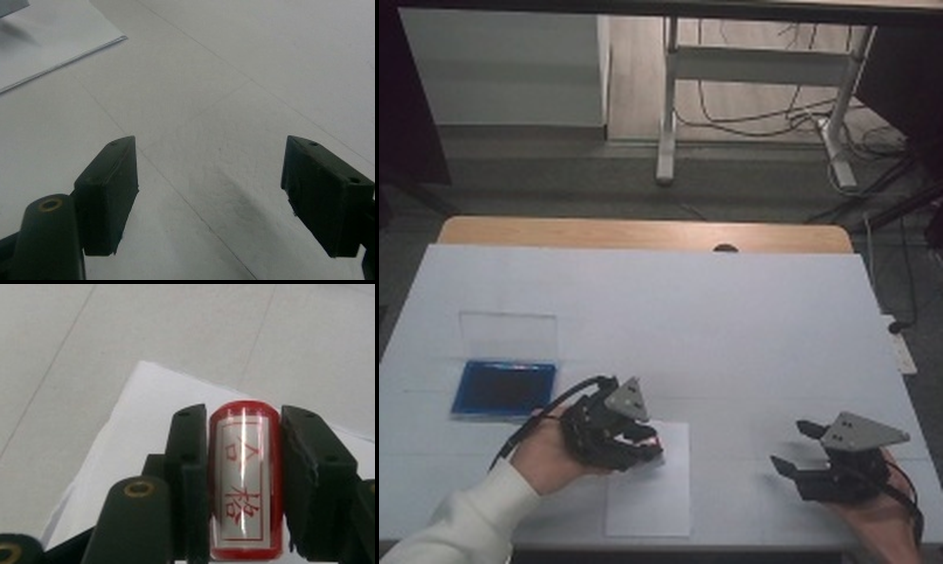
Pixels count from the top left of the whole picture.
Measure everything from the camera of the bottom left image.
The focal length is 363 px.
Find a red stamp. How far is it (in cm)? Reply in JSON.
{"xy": [245, 478], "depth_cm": 10.3}
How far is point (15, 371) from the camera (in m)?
0.176
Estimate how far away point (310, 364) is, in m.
0.190
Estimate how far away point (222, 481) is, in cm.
10.4
